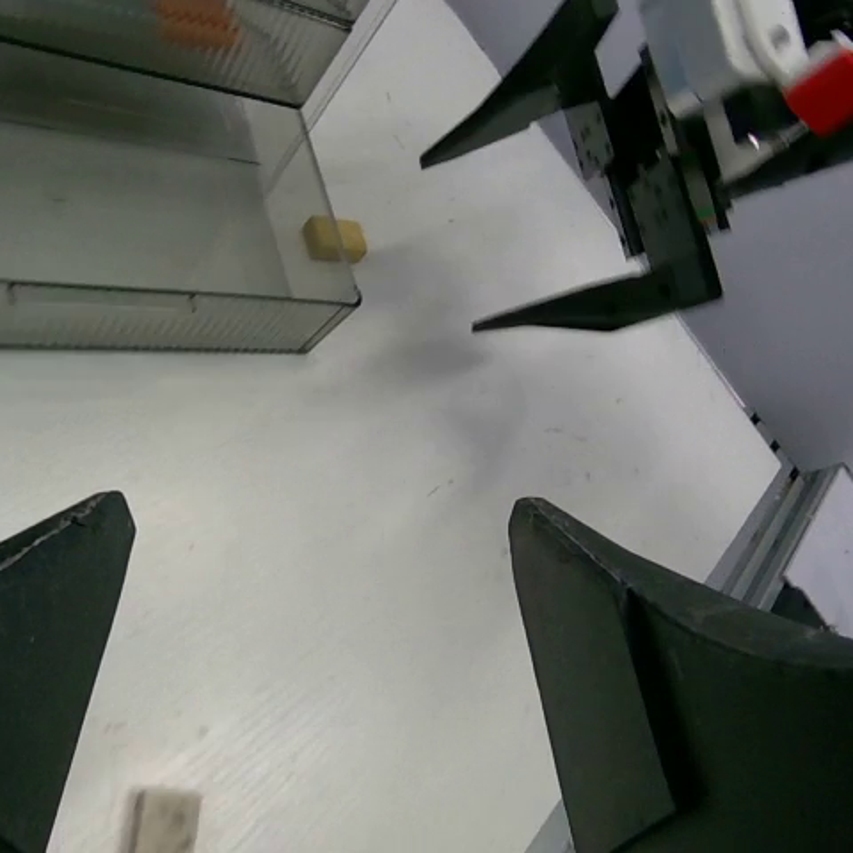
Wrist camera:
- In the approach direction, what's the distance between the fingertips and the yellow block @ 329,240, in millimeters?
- Roughly 217 mm ahead of the tips.
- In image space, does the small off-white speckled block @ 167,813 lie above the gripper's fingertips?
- No.
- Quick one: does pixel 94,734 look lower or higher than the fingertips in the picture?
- In the picture, pixel 94,734 appears lower than the fingertips.
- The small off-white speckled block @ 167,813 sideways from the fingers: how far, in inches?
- Looks like 2.1 in to the left.
